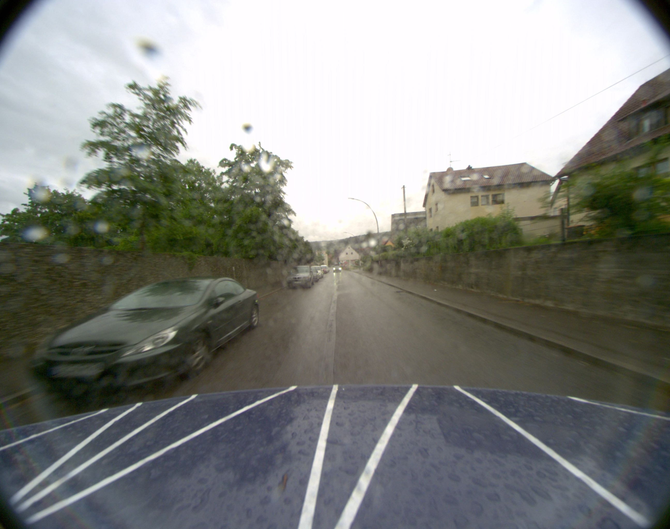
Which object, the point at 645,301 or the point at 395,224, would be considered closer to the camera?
the point at 645,301

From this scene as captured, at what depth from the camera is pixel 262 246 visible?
1718 centimetres

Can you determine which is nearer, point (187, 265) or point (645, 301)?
point (645, 301)

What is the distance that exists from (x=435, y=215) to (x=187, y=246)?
2763 cm

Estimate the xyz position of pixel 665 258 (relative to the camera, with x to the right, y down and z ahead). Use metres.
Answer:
(5.79, -0.15, 4.14)

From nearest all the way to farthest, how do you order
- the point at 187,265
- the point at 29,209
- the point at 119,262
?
1. the point at 119,262
2. the point at 187,265
3. the point at 29,209

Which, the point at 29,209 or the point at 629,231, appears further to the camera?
the point at 29,209

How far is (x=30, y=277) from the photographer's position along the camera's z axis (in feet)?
15.9

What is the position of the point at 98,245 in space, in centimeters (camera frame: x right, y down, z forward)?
(-1727, -154, 1708)

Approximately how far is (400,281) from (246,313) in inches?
655

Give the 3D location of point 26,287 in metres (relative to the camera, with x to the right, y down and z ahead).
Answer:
(-6.27, 0.42, 4.76)

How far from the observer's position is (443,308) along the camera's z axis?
8.14m

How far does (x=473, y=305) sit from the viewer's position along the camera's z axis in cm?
837

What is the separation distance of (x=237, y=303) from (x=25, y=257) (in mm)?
4288

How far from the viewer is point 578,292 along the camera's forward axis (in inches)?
220

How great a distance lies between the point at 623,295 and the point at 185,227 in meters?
12.3

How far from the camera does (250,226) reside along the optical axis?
19342 mm

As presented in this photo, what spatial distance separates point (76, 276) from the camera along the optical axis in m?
5.70

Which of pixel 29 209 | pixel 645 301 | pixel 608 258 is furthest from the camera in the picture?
pixel 29 209

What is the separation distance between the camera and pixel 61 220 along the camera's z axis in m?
29.4

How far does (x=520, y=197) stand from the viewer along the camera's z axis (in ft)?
80.4

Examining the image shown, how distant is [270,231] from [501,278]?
14.7m

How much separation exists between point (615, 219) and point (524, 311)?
2.98m
